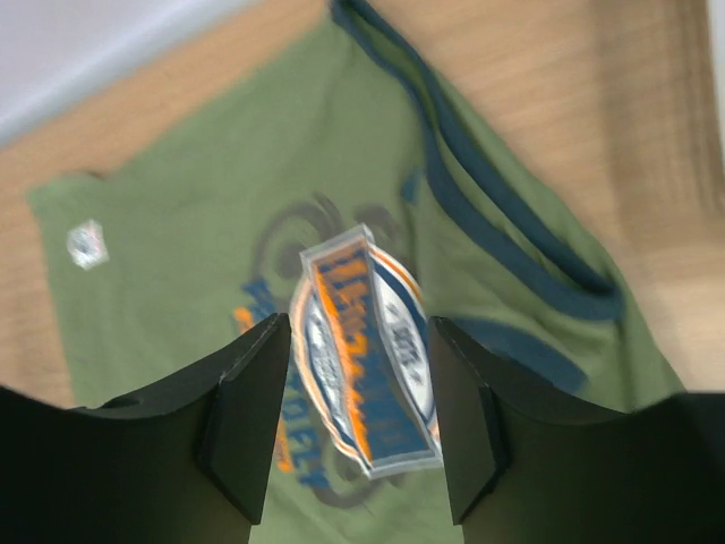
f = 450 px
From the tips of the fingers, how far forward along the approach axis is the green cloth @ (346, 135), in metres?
0.21 m.
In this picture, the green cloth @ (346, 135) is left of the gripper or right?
Left.
